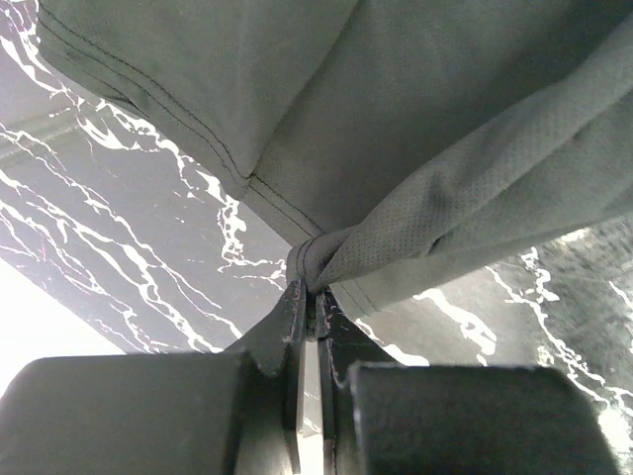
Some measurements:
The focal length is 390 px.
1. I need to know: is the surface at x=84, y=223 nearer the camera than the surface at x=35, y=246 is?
yes
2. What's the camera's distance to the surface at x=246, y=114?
~6.8 inches
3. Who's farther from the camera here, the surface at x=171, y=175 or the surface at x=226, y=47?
the surface at x=171, y=175
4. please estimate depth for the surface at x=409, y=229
~5.9 inches
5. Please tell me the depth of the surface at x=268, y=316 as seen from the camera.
~4.1 inches
